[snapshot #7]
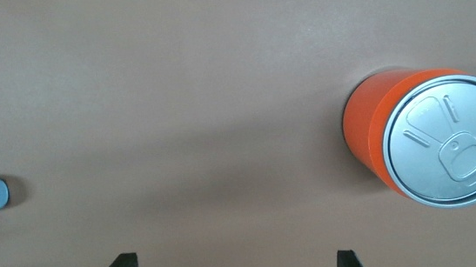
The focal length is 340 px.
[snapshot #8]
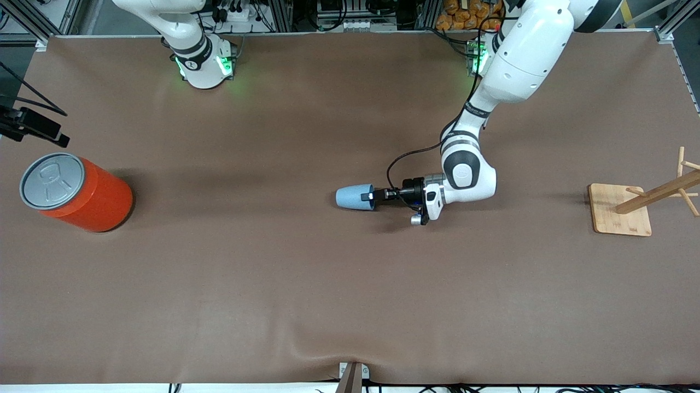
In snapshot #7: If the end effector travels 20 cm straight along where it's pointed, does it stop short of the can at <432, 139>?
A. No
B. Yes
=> B
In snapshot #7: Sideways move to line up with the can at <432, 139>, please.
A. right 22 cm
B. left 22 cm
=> A
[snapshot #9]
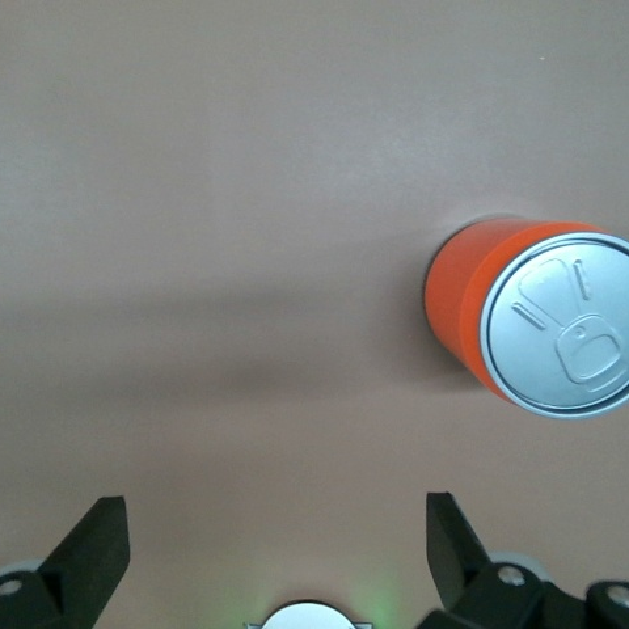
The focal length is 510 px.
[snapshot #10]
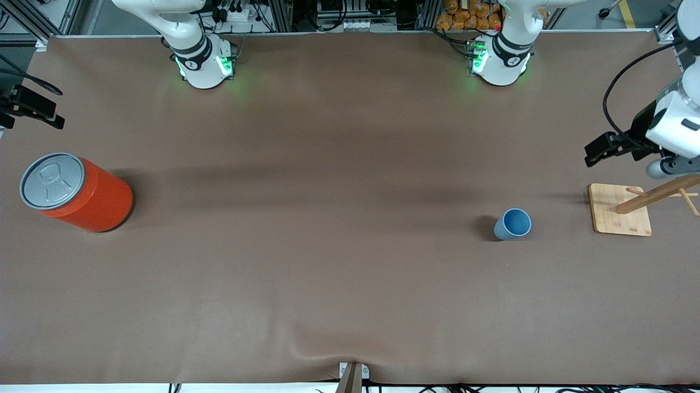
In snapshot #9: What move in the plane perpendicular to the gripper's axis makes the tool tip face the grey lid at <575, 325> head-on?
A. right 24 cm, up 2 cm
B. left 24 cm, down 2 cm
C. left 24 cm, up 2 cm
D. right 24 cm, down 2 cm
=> A
